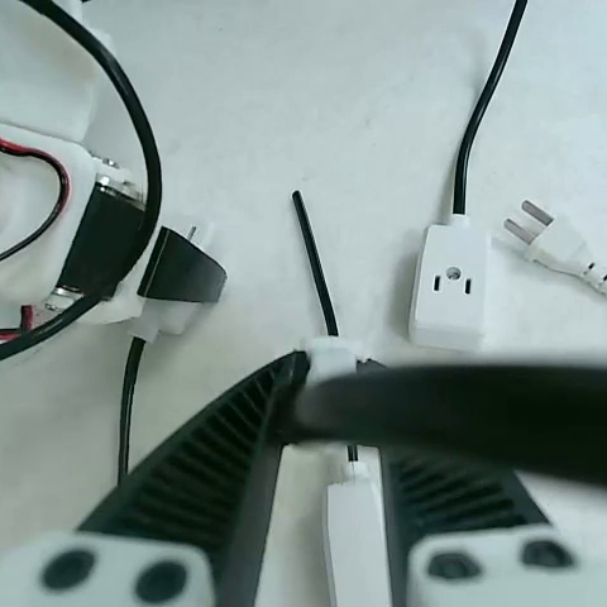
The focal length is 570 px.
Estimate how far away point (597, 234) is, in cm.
24.0
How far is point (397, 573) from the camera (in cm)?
8.1
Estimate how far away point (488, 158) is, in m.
0.265
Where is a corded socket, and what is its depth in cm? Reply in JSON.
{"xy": [452, 285], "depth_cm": 21.9}
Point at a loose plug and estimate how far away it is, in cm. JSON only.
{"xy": [550, 243], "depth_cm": 22.4}
